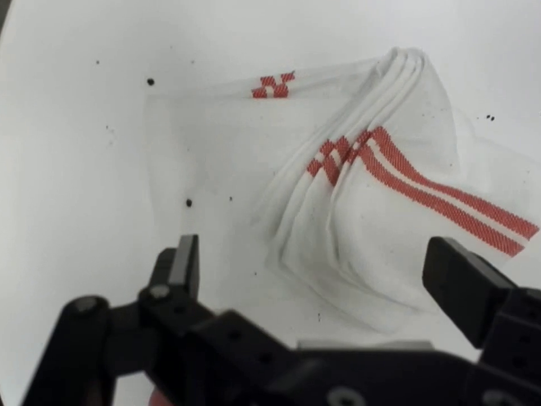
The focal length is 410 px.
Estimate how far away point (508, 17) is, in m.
0.30
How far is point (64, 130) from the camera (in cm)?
27.2
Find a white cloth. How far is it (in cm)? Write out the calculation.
Position in the image: (391, 179)
Edges: (268, 245), (436, 72)
Size in pixels = sqrt((436 - 268)^2 + (245 - 72)^2) = 241 px
Real size ≈ 15.1 cm
Distance from the camera = focal length * real size / size in pixels = 410 * 15.1 / 241 = 25.7 cm
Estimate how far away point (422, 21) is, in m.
0.29
